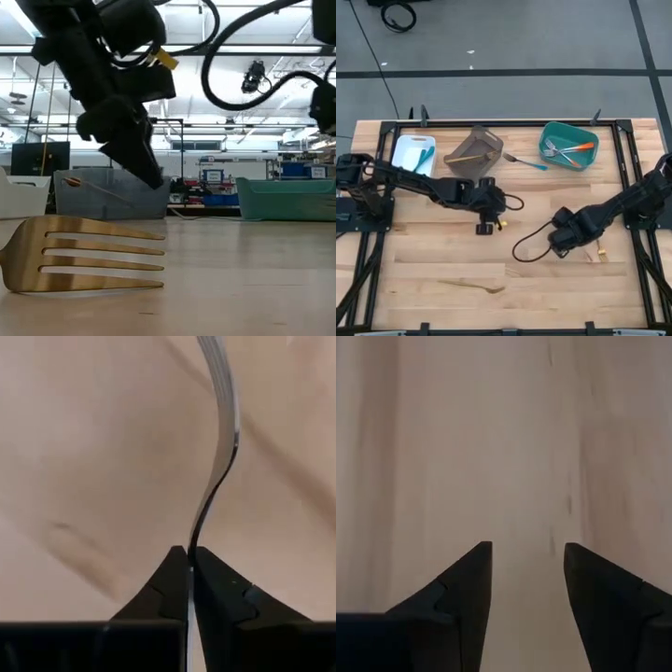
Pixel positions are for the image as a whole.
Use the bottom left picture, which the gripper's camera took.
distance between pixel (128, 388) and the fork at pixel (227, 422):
3.8 cm
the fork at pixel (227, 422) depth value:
11.2 cm
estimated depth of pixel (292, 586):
12.8 cm
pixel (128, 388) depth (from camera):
10.8 cm
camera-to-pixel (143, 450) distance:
11.3 cm
